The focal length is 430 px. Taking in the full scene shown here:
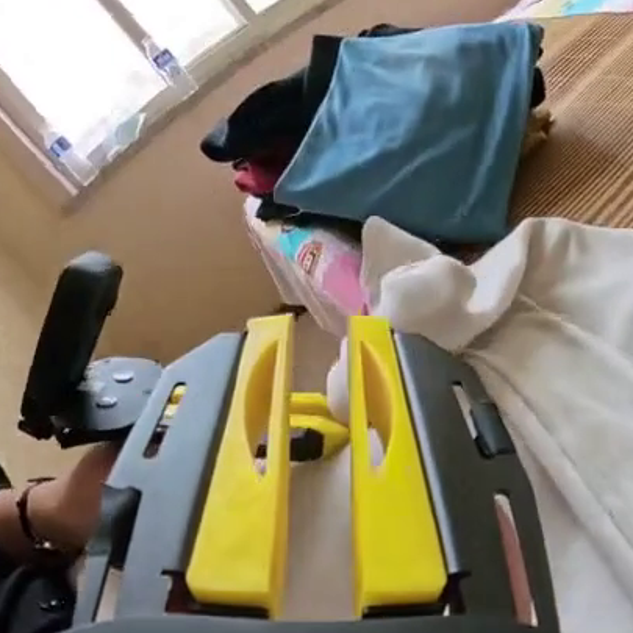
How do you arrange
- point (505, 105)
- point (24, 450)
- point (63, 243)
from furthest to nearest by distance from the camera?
point (63, 243), point (24, 450), point (505, 105)

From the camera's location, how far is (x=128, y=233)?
1.705 m

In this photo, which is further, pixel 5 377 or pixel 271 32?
pixel 271 32

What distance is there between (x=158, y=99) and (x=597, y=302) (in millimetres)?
1832

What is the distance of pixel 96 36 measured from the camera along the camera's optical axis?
4.946 ft

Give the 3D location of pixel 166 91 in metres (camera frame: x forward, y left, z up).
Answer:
(1.659, 0.633, 0.962)

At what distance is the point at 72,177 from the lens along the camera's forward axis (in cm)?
157.9

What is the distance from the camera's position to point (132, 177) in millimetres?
1632

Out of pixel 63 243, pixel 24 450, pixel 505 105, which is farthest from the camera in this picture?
pixel 63 243

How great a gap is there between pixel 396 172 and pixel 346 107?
17.6 centimetres

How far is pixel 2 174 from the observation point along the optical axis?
1413 mm

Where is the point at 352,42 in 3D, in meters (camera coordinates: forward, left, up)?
(0.722, -0.068, 0.507)

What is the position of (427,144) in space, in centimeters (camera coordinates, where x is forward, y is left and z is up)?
(57.8, -15.7, 24.2)

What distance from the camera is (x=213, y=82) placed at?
161.5 cm

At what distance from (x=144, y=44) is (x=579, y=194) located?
1.799 m

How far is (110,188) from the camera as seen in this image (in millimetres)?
1616

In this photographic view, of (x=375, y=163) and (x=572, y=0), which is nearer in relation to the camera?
(x=375, y=163)

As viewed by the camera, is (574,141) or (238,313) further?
(238,313)

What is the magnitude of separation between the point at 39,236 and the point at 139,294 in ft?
1.634

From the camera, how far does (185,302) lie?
74.29 inches

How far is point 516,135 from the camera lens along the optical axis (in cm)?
55.8

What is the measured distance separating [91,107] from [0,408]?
1308mm

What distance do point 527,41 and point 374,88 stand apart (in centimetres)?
25.8
